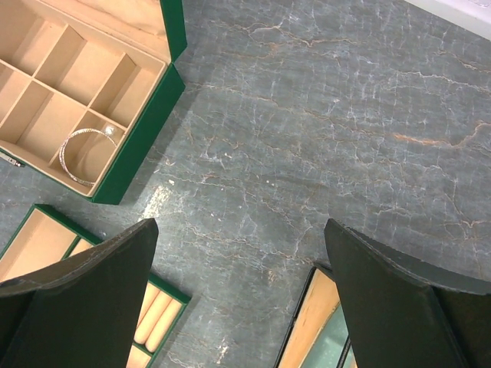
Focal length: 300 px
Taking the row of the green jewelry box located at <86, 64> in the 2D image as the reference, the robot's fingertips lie below it.
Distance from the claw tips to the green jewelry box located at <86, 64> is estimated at 35.7 cm.
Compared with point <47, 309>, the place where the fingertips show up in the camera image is higher.
